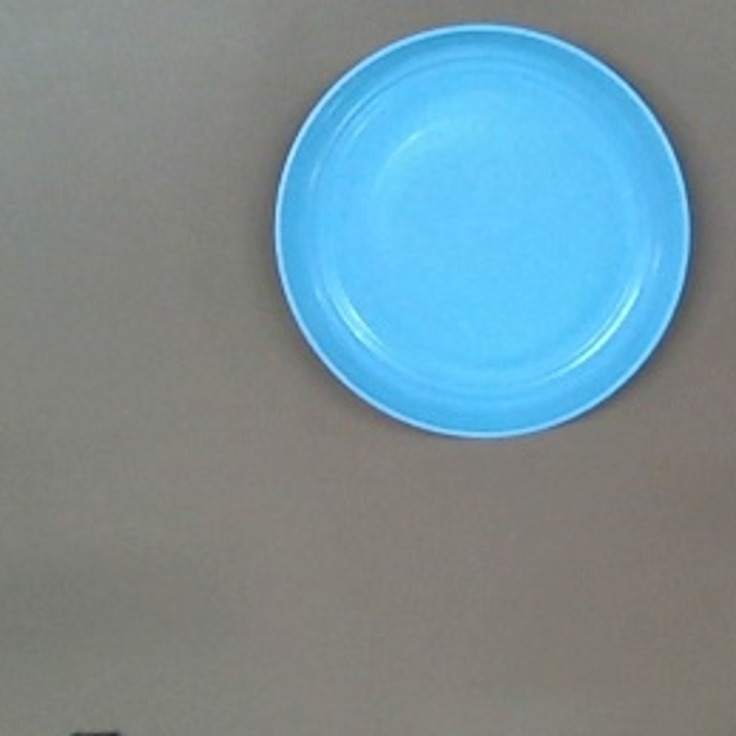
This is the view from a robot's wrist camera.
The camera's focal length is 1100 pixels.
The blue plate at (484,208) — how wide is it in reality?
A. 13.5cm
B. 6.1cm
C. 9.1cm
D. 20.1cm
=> D.
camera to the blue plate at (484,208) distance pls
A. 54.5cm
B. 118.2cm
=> A.
